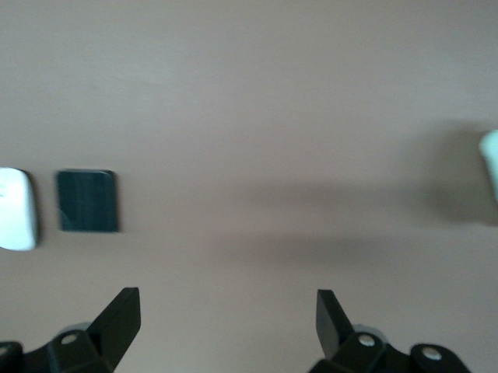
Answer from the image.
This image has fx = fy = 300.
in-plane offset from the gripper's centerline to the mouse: 29 centimetres left and 1 centimetre up
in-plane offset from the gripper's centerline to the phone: 20 centimetres left and 2 centimetres up
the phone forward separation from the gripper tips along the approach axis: 23 centimetres
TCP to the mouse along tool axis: 23 centimetres
